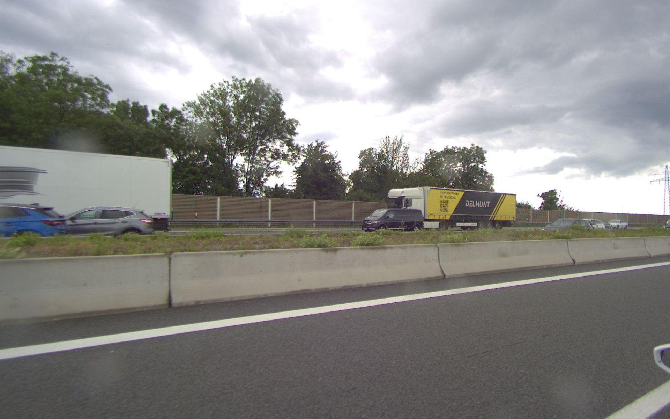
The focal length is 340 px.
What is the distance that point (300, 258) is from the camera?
660 cm

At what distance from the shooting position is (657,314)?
17.8ft

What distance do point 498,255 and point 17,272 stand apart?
33.5ft

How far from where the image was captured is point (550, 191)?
220ft

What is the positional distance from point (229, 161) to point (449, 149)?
37.3 metres

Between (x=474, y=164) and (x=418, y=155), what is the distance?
42.4 feet

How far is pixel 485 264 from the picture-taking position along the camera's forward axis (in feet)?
30.4

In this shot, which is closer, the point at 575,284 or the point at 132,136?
the point at 575,284

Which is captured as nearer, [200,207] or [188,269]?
[188,269]

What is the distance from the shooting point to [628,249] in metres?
13.8

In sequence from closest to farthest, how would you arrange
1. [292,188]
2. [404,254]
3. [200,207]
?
[404,254] < [200,207] < [292,188]

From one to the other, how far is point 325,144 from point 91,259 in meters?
37.6

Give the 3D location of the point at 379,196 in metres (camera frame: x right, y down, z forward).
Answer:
(5.96, -2.13, 48.99)

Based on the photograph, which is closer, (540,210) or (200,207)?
(200,207)

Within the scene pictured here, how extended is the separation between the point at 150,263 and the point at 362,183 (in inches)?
1687

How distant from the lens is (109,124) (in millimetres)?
32768

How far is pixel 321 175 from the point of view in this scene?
4064 centimetres

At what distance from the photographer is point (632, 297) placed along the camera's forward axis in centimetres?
644

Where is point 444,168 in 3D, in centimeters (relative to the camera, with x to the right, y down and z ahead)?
(1812, -711, 5809)

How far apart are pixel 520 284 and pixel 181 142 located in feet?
109

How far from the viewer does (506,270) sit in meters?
9.21

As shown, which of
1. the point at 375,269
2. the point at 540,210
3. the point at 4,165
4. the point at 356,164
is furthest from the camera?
the point at 540,210

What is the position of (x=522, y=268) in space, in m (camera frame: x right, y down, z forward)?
(5.23, 1.53, 9.69)
